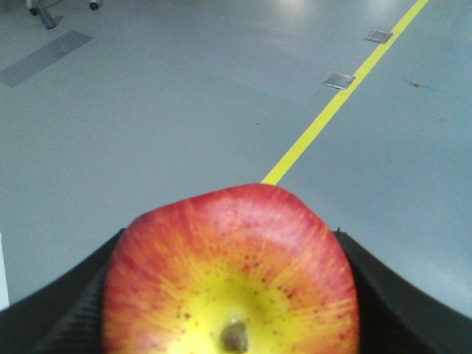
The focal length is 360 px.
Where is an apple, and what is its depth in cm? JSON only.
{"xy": [234, 269], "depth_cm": 8.6}
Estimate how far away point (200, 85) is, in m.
1.928
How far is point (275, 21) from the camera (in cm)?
228.6
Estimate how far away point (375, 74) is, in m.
1.812
